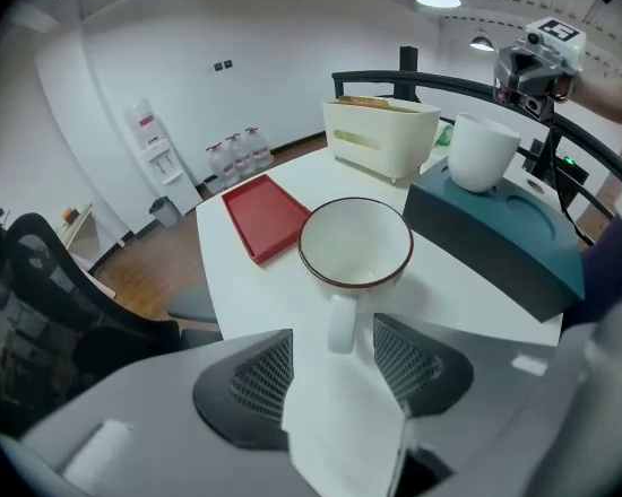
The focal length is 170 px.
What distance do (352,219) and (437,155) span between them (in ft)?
1.362

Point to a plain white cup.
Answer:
(483, 151)

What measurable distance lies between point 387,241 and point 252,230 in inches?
7.96

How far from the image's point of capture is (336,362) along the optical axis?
14.0 cm

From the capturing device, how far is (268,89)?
5.299ft

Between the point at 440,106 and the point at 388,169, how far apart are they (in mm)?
4199

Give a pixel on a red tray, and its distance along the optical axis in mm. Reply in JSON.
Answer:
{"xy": [264, 216], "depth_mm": 280}

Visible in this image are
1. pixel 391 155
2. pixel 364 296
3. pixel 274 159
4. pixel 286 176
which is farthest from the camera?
pixel 274 159

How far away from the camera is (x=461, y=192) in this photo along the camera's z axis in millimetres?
150

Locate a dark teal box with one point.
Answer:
[494, 250]

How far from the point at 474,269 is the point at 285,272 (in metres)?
0.236

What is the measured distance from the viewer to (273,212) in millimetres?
280

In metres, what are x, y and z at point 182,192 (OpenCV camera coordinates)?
(-1.400, -0.580, 1.589)

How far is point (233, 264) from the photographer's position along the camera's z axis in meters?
0.230

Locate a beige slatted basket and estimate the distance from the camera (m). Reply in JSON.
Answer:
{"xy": [379, 138], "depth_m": 0.230}

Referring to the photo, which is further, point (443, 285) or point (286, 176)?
point (286, 176)

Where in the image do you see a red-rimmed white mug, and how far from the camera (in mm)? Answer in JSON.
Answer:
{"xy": [356, 247], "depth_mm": 155}

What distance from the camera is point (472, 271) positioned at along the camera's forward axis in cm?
15.8

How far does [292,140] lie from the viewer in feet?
7.237

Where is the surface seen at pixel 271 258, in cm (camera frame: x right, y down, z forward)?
(-5.2, 1.3, 22.7)

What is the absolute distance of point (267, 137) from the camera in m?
2.022

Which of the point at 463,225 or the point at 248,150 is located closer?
the point at 463,225
